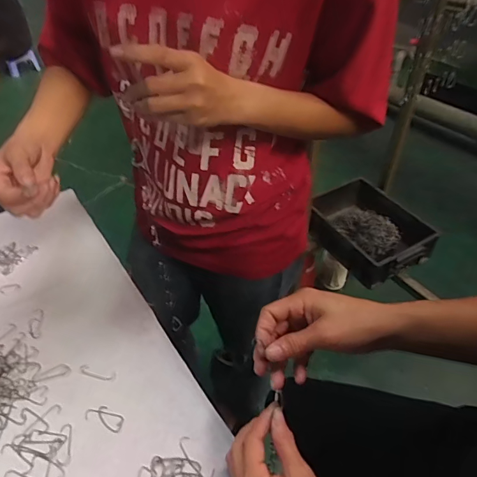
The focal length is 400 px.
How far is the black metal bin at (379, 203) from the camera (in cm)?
122.5
